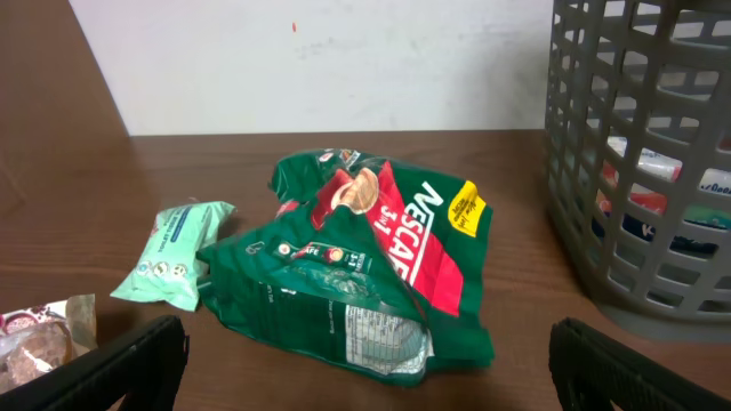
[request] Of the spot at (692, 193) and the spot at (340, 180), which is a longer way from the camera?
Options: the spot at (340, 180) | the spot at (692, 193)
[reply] the spot at (340, 180)
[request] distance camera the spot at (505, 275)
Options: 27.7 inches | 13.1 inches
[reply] 13.1 inches
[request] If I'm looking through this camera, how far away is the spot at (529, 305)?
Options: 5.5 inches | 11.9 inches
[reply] 11.9 inches
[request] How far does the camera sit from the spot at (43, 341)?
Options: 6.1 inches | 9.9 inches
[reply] 9.9 inches
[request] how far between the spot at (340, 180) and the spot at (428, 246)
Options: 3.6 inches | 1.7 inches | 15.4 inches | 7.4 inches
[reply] 3.6 inches
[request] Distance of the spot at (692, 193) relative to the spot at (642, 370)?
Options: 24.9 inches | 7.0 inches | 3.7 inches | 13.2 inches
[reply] 7.0 inches
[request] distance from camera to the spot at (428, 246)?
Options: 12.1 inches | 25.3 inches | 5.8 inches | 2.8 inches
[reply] 12.1 inches
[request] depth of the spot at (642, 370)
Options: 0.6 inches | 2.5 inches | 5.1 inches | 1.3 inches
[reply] 2.5 inches
